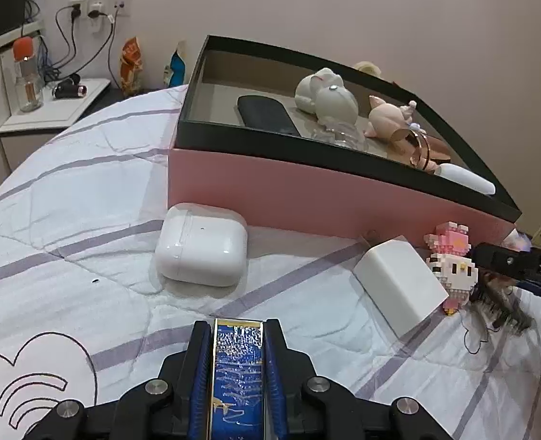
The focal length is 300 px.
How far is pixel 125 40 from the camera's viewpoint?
851mm

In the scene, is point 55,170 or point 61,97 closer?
point 55,170

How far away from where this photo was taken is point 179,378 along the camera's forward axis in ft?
0.237

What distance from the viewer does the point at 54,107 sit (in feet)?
2.359

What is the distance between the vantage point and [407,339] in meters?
0.143

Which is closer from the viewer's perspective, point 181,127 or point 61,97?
point 181,127

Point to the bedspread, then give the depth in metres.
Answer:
(48, 250), 0.116 metres

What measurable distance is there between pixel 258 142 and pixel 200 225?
4.8 cm

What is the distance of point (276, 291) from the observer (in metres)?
0.141

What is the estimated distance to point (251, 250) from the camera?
155 mm

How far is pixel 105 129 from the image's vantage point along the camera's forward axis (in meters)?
0.202

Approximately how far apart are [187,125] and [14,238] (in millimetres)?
111

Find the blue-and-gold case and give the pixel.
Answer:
(238, 399)

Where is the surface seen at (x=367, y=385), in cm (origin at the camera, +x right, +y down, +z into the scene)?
(4.8, 7.5, 11.8)

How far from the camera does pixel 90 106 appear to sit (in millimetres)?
809

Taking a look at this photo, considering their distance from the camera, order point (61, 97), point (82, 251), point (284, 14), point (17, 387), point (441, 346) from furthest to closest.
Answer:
point (284, 14)
point (61, 97)
point (441, 346)
point (82, 251)
point (17, 387)

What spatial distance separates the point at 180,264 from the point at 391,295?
10.9 cm

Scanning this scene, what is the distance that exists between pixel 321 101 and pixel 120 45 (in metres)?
0.996

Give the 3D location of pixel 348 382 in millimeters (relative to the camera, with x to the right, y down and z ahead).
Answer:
(38, 72, 116)
